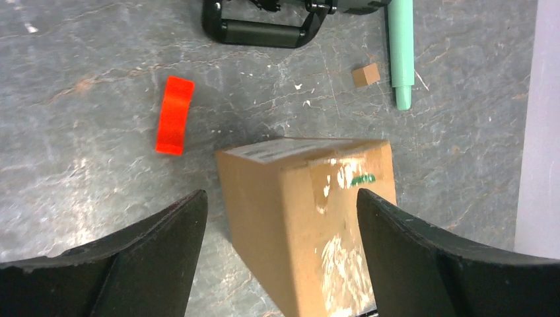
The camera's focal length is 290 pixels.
Pixel [500, 113] nearer to the lens than pixel [272, 41]?
(A) No
(B) Yes
=> (A)
I'm checking: pixel [53, 115] further than 400 mm from the camera?
(A) No
(B) Yes
=> (A)
Could you check which is nearer to the camera, pixel [366, 159] or pixel [544, 228]?
(A) pixel [544, 228]
(B) pixel [366, 159]
=> (B)
How far is pixel [457, 185] from me, looking through this camera?
(A) 1008 mm
(B) 545 mm
=> (B)
